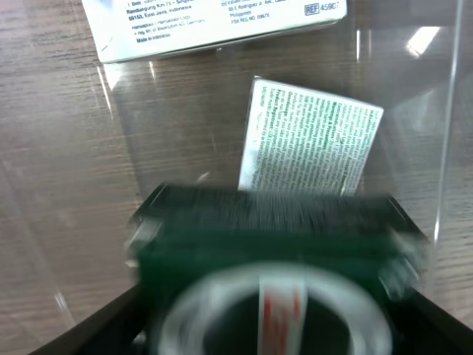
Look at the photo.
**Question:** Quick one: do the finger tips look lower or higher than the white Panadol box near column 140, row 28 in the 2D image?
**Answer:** Lower.

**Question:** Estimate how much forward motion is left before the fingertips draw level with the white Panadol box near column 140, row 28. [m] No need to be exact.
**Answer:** Roughly 0.04 meters.

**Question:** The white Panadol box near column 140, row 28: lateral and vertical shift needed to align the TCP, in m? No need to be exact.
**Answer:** Left: 0.04 meters, then up: 0.07 meters.

